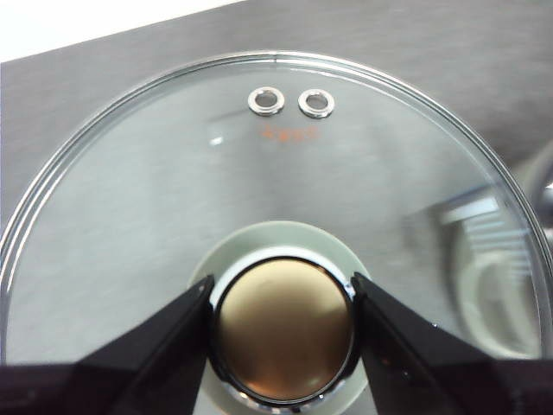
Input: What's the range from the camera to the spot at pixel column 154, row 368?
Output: The camera is 8 centimetres from the spot at pixel column 154, row 368.
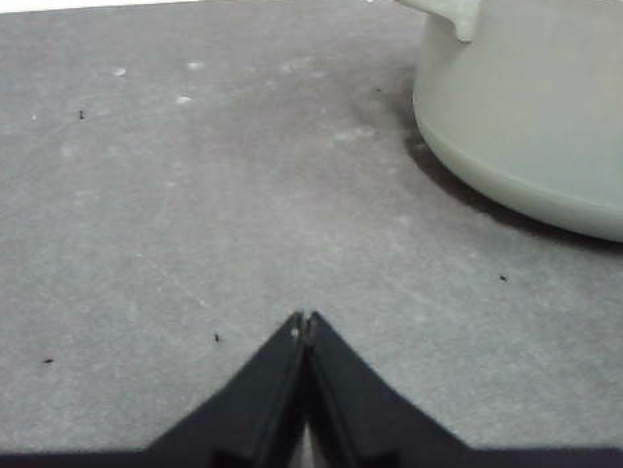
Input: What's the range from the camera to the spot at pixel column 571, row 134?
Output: The camera is 29 centimetres from the spot at pixel column 571, row 134.
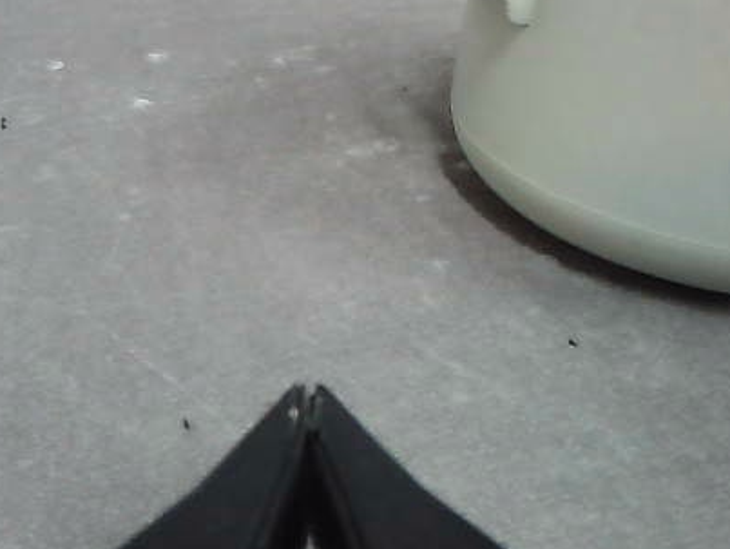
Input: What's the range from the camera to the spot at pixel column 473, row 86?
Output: The camera is 36 centimetres from the spot at pixel column 473, row 86.
